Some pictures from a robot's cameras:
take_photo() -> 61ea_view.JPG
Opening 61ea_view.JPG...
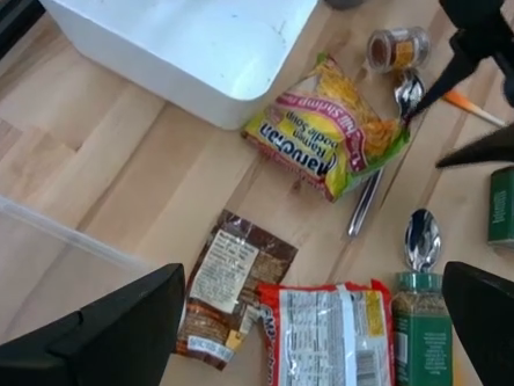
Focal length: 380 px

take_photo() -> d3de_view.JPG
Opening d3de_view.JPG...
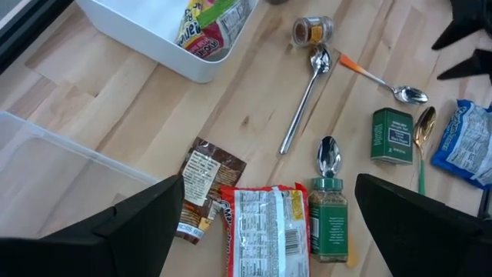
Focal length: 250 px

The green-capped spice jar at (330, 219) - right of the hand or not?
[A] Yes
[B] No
A
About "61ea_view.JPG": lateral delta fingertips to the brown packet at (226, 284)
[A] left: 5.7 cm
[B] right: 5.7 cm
A
